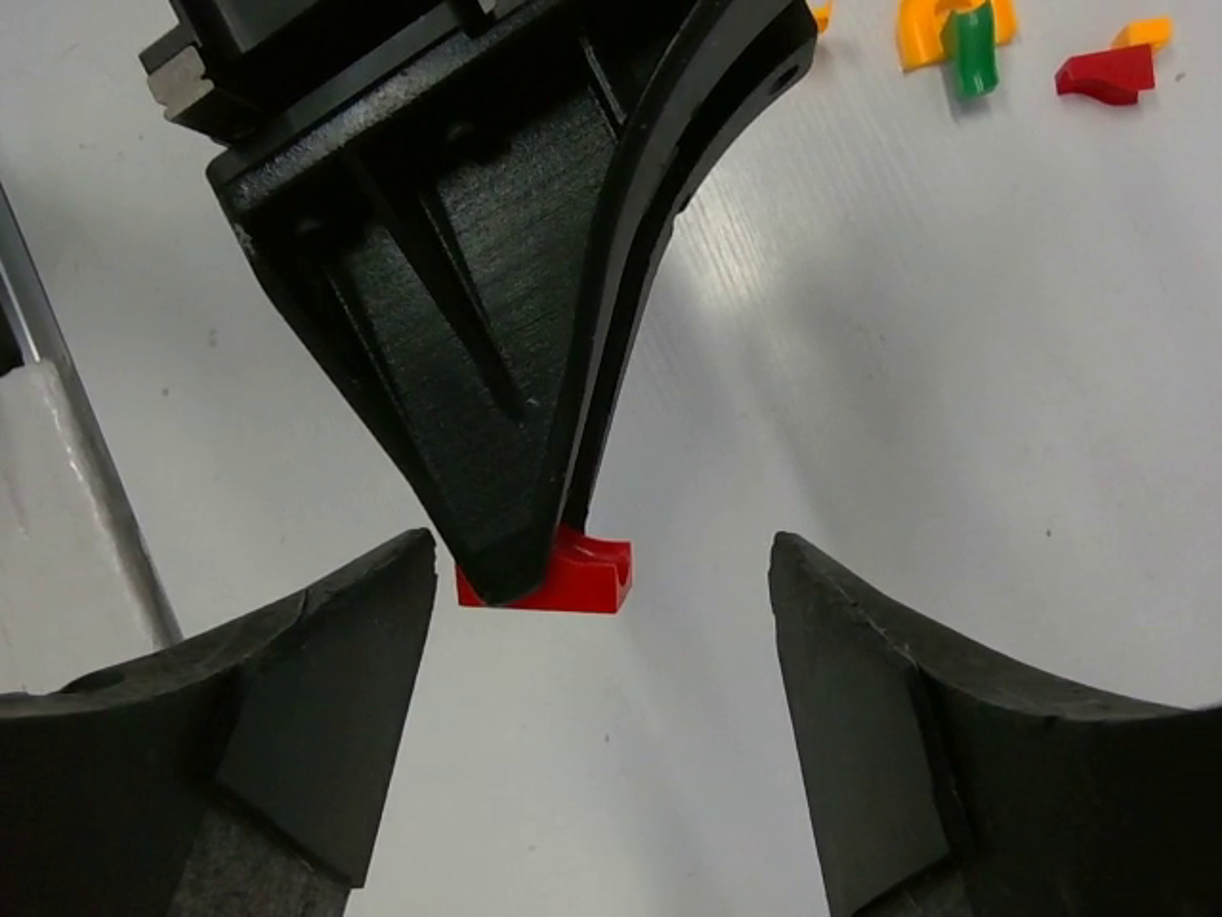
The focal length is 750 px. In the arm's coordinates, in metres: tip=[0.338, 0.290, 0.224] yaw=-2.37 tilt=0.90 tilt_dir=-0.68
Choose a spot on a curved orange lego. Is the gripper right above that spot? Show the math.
Curved orange lego: at (927, 39)
Going straight down, the gripper lands at: (599, 548)
Error right in the picture ≈ 0.108 m
Error up in the picture ≈ 0.207 m
Picture right, in the arm's axes = (cos(yaw), sin(yaw)) = (cos(-2.37), sin(-2.37)) = (-0.717, -0.697)
Picture up, in the arm's axes = (-sin(yaw), cos(yaw)) = (0.697, -0.717)
Move = error right × picture right + error up × picture up = 0.108 × (-0.717, -0.697) + 0.207 × (0.697, -0.717) = (0.067, -0.224) m
New position = tip + move = (0.338, 0.290) + (0.067, -0.224) = (0.405, 0.066) m
Distance to move = √(0.067² + (-0.224)²) = 0.234 m
Lined up (within 0.02 m)? 0.234 ≥ 0.02, so no
